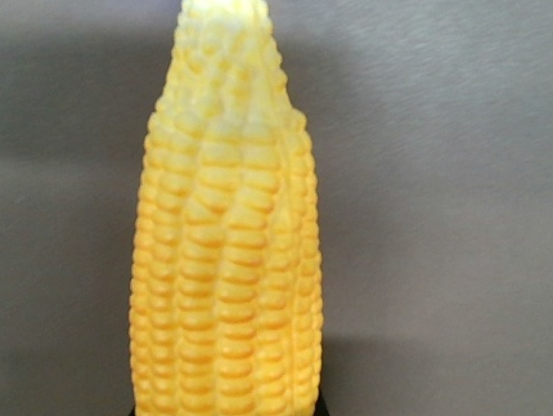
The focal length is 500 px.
Find the corn. Give the pixel, then the depth in inches.
[226, 278], 4 in
